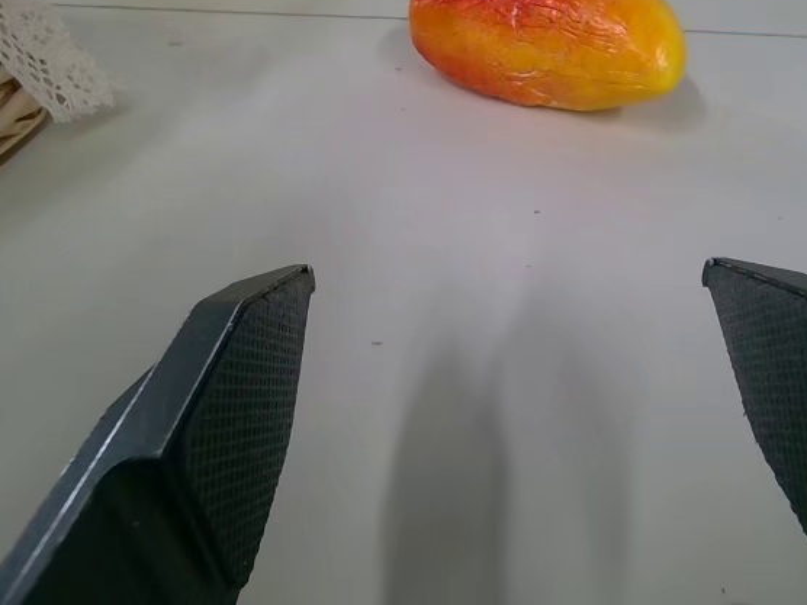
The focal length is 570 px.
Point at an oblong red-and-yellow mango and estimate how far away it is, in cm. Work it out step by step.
Position in the image: (566, 35)
Opposite edges: (411, 28), (684, 41)
Size in the image = √((684 - 411)² + (41 - 28)²) = 273 px
True size ≈ 10.3 cm
Distance = focal length · true size / size in the image = 570 · 10.3 / 273 = 21.5 cm
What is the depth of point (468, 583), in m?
0.106
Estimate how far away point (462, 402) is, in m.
0.134
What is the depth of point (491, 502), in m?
0.117
